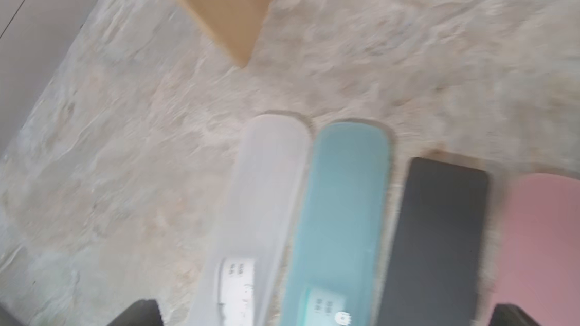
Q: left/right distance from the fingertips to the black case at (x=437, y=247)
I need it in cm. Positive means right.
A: 9.3
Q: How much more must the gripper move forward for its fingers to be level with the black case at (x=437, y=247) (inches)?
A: 6.0
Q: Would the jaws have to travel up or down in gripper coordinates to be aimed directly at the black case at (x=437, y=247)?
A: down
